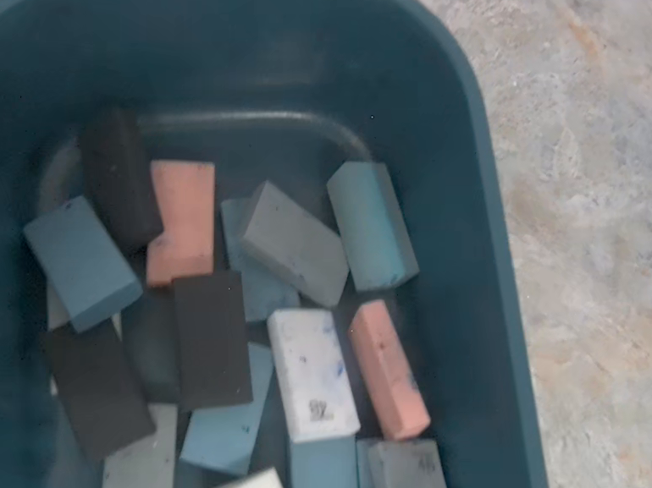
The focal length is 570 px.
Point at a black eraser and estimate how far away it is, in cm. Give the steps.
Position in the image: (116, 169)
Edges: (102, 111), (133, 251)
Apparent span = sqrt((133 - 102)^2 + (251 - 111)^2) = 143 px
Real span: about 5.0 cm
Depth = focal length * real span / apparent span = 570 * 5.0 / 143 = 19.9 cm
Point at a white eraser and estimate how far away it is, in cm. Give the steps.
Position in the image: (319, 405)
Edges: (300, 310), (325, 438)
Apparent span = sqrt((325 - 300)^2 + (438 - 310)^2) = 130 px
Real span: about 4.4 cm
Depth = focal length * real span / apparent span = 570 * 4.4 / 130 = 19.3 cm
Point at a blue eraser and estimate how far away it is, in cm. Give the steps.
Position in the image: (88, 271)
Edges: (48, 281), (114, 245)
Apparent span = sqrt((114 - 48)^2 + (281 - 245)^2) = 75 px
Real span: about 2.4 cm
Depth = focal length * real span / apparent span = 570 * 2.4 / 75 = 18.2 cm
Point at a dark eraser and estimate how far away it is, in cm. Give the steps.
Position in the image: (99, 387)
Edges: (74, 330), (123, 446)
Apparent span = sqrt((123 - 74)^2 + (446 - 330)^2) = 126 px
Real span: about 4.0 cm
Depth = focal length * real span / apparent span = 570 * 4.0 / 126 = 18.1 cm
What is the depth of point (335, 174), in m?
0.219
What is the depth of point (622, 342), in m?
0.242
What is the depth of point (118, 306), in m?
0.192
